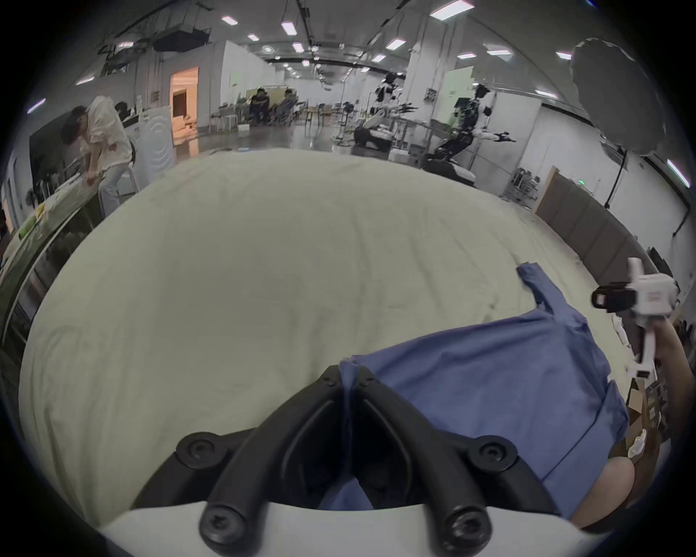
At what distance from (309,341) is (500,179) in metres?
3.311

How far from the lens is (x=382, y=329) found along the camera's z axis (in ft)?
0.668

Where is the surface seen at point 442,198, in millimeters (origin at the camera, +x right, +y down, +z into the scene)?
(287, -248, 557)

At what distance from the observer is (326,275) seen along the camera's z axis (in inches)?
9.69

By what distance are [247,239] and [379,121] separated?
4030mm

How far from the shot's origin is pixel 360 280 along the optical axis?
0.813 ft

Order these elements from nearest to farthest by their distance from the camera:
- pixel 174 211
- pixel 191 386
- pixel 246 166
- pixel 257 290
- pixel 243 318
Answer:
pixel 191 386, pixel 243 318, pixel 257 290, pixel 174 211, pixel 246 166

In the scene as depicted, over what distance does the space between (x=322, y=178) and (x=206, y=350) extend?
1.546 ft

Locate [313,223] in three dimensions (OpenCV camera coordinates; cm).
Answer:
(-5.6, -9.1, 32.4)

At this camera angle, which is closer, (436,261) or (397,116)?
(436,261)

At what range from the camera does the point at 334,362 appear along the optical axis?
0.565 ft

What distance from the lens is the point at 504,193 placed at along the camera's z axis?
216.3 centimetres

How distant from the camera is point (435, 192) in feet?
1.944

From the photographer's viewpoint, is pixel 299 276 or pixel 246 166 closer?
pixel 299 276

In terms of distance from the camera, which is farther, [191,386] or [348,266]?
[348,266]

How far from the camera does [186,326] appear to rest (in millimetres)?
163

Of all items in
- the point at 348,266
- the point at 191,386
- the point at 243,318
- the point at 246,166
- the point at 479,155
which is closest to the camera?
the point at 191,386

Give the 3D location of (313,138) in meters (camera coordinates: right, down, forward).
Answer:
(-0.734, -2.960, 3.627)

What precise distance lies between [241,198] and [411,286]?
1.166 feet

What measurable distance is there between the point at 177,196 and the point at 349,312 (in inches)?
19.22

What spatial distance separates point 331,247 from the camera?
0.938 feet

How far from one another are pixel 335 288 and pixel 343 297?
1.6 centimetres

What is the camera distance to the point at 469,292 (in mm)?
267
